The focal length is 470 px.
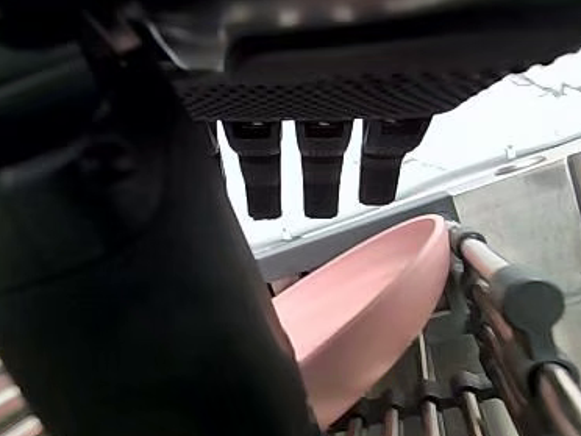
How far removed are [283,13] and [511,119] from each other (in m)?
0.388

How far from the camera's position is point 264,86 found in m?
0.070

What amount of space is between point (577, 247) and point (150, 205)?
25.8 centimetres

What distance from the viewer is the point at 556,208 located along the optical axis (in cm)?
24.8

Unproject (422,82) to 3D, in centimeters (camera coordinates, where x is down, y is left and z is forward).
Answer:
(-1.9, -1.9, 6.9)

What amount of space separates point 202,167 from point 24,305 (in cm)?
2.5

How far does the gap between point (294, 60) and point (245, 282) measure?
2.9 cm

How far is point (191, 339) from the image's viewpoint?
0.055 m

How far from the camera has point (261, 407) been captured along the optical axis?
2.38 inches

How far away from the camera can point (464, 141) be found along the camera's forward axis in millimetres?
403

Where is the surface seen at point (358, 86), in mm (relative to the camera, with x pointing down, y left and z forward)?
(-19, -10, 70)

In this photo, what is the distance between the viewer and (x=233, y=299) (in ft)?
0.194

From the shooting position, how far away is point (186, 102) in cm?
7.1

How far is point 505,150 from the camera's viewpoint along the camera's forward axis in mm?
394

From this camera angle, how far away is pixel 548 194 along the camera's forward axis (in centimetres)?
24.8

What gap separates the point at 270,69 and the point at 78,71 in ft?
0.078

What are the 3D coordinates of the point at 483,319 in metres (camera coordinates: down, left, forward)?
(0.023, -0.044, 0.106)

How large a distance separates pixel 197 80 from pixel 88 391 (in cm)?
4.2
